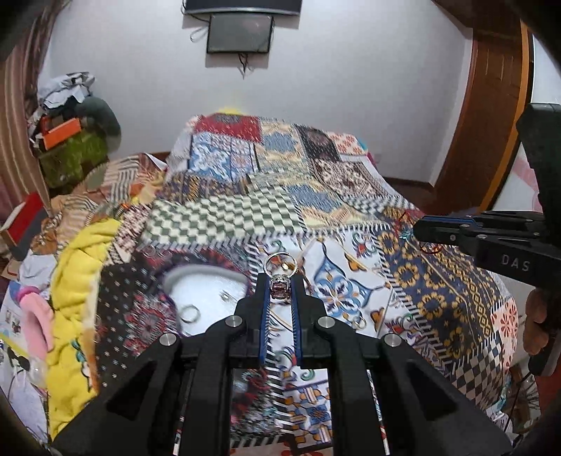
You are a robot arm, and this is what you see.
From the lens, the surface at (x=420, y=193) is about 1.907 m away.
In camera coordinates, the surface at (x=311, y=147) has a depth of 0.739 m.
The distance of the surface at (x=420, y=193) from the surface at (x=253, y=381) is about 2.344 m.
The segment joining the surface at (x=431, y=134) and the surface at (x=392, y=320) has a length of 2.179 m.
